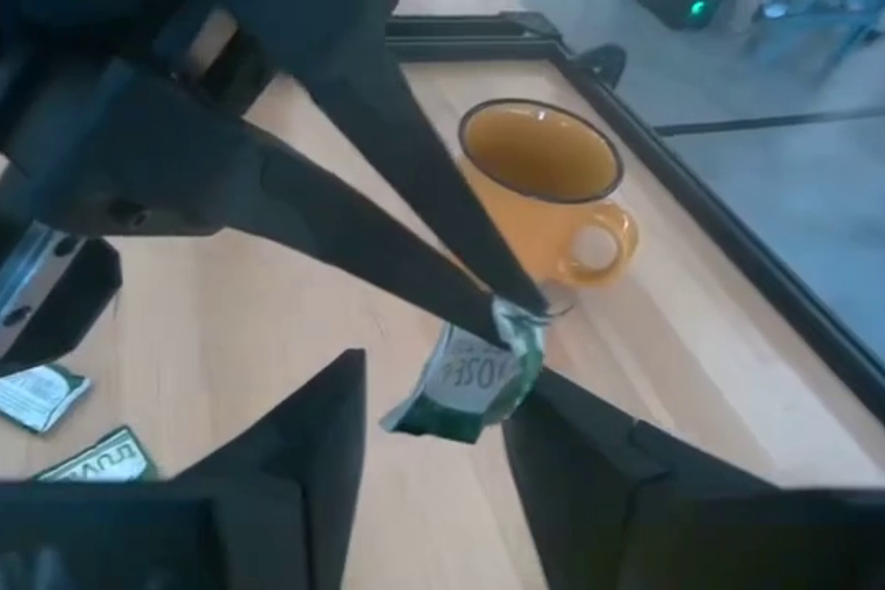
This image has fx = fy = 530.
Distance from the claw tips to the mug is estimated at 31.1 cm.
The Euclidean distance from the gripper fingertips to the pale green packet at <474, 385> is 1.4 cm.
